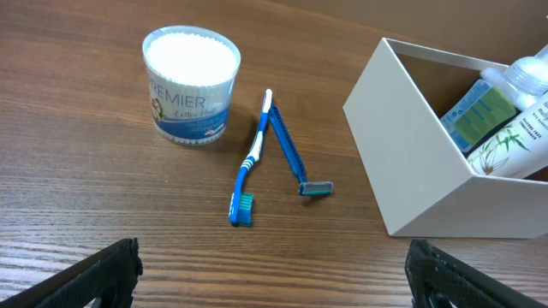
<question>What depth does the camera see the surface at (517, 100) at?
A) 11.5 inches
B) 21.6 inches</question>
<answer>A)</answer>
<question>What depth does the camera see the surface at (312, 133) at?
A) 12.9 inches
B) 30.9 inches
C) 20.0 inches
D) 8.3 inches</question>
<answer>A)</answer>
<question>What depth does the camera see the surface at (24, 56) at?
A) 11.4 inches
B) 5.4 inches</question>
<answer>A)</answer>
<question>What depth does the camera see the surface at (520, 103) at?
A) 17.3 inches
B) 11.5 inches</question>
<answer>B)</answer>
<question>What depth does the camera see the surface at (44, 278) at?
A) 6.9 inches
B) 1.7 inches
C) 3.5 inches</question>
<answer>A)</answer>
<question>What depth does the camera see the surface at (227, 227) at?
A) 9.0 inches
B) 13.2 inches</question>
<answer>A)</answer>
